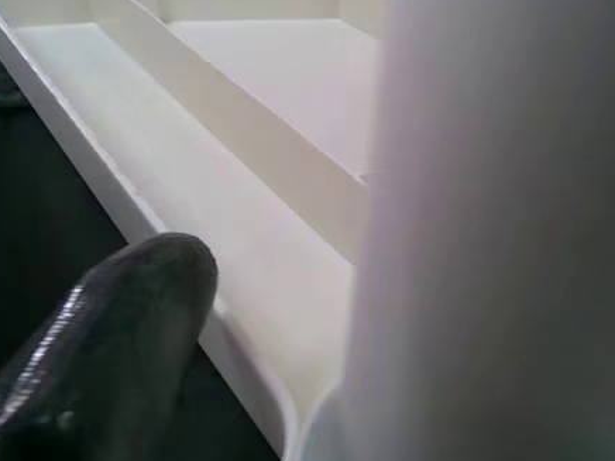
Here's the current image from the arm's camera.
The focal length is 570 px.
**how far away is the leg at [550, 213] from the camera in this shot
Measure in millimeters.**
77

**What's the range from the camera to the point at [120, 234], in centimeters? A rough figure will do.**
15

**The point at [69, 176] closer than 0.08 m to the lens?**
no

